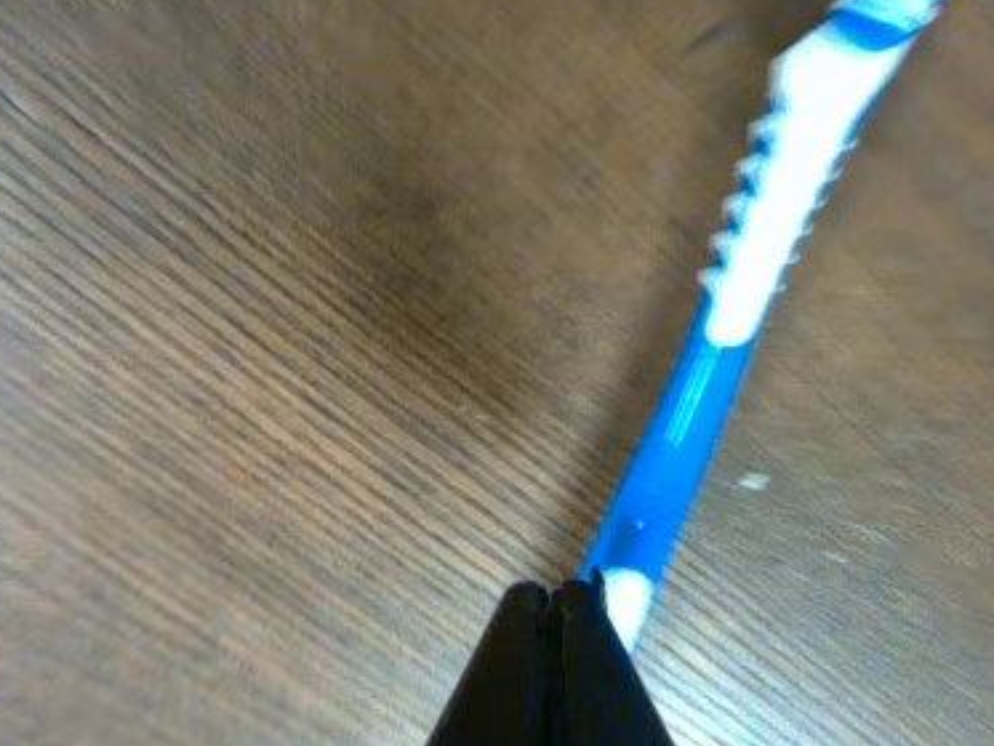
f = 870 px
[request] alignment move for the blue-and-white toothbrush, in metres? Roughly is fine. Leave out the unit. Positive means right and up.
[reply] +0.03, +0.05
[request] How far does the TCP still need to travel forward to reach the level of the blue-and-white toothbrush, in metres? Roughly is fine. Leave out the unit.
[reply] 0.03
